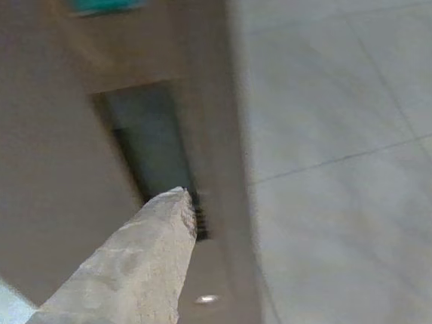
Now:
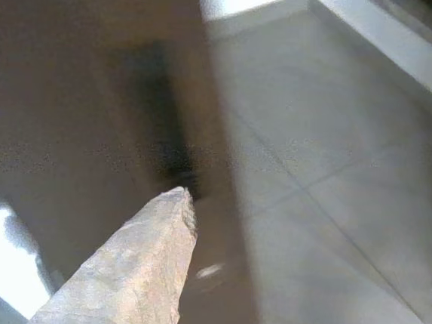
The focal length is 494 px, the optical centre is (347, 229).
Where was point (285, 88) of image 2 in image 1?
[417, 35]
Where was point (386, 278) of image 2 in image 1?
out of view
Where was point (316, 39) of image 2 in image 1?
out of view
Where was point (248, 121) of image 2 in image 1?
[376, 61]
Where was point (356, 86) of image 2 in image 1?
out of view
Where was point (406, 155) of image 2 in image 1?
out of view
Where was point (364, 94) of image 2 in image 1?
out of view
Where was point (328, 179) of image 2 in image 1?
out of view
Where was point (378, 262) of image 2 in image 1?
out of view
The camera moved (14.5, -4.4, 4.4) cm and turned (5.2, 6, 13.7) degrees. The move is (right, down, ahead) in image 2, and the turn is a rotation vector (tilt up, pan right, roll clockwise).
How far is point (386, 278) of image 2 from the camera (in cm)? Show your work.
Match in image 1: out of view, so can't triangulate
Depth ≈ 146.7 cm
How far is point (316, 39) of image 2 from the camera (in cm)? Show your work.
Match in image 1: out of view, so can't triangulate
Depth ≈ 200.7 cm
